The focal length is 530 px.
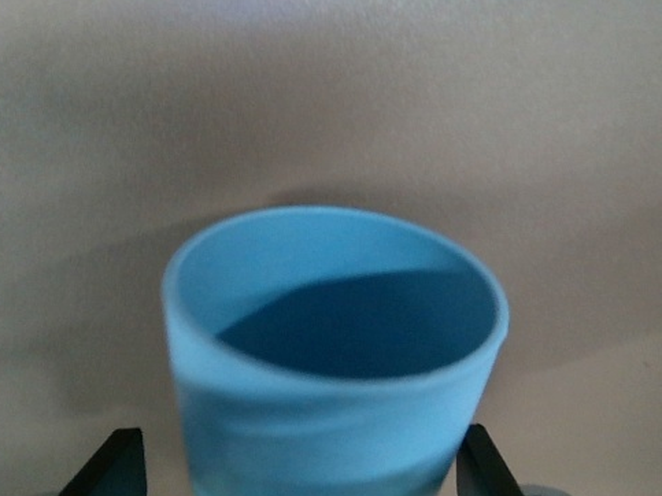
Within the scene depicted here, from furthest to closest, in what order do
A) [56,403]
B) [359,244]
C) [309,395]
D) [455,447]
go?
[56,403]
[359,244]
[455,447]
[309,395]

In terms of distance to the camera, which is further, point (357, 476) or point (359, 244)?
point (359, 244)

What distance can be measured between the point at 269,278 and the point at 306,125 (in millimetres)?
45

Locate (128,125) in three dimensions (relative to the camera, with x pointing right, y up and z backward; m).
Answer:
(-0.053, 0.032, -0.139)

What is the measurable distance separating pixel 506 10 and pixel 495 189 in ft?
0.158

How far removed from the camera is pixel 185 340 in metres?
0.107

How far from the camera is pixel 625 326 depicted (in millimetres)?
176

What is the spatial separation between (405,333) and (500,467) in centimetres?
4.9

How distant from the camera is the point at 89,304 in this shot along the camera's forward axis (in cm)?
16.0

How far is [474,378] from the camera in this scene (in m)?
0.124

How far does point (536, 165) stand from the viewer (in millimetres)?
151

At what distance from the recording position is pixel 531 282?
0.167 meters

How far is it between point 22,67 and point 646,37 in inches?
6.34

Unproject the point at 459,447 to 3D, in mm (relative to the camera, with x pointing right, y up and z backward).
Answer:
(35, -54, -142)

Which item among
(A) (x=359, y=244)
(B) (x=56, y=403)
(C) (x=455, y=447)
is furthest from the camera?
(B) (x=56, y=403)

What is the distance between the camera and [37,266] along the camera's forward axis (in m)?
0.154

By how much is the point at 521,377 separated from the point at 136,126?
0.146m

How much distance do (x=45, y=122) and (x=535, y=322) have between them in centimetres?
15.6

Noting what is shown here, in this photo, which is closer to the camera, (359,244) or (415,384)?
(415,384)

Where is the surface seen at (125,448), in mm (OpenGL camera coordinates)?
(-53, -52, -138)

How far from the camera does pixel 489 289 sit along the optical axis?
0.148m

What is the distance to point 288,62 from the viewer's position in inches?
5.32
